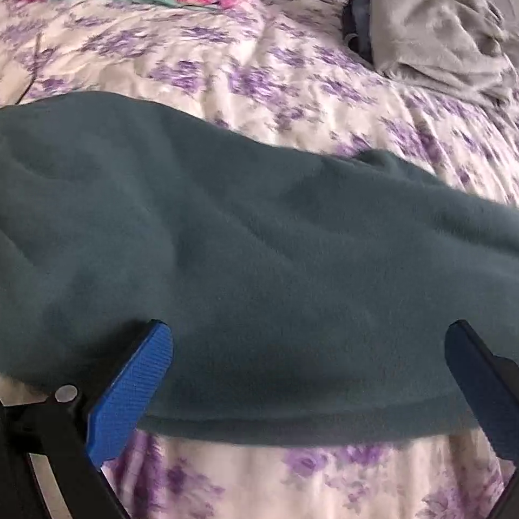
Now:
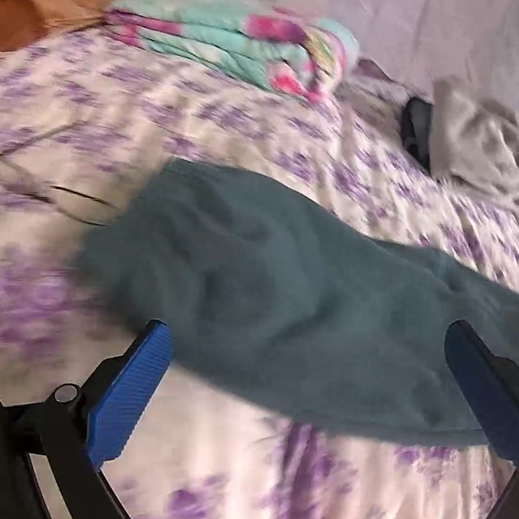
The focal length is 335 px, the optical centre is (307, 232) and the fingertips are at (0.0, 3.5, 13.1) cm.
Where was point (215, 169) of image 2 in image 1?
[42, 103]
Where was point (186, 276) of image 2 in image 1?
[3, 247]
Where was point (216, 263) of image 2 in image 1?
[36, 221]
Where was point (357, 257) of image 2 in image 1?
[244, 174]
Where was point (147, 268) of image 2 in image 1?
out of view
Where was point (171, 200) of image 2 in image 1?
out of view
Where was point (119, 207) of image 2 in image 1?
out of view
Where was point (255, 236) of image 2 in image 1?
[82, 174]
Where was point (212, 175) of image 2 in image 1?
[33, 112]
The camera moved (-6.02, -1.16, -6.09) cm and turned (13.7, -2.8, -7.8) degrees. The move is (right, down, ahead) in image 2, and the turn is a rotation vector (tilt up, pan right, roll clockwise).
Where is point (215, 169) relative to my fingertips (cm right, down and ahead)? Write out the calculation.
Match in image 1: (42, 103)
Lens distortion: too large to triangulate
Depth ~ 19.4 cm
Right of the camera ~ -5.5 cm
Down from the camera ~ -3.8 cm
Offset = (right, down, depth) - fingertips = (-5.5, -3.8, 19.4) - (0.0, 3.5, 13.1) = (-5.5, -7.3, 6.3) cm
Between the fingers? no
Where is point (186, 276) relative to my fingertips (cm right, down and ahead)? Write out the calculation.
Match in image 1: (3, 247)
Lens distortion: too large to triangulate
Depth ~ 14.5 cm
Right of the camera ~ -5.5 cm
Down from the camera ~ 2.0 cm
Offset = (right, down, depth) - fingertips = (-5.5, 2.0, 14.5) - (0.0, 3.5, 13.1) = (-5.5, -1.5, 1.4) cm
Between the fingers? no
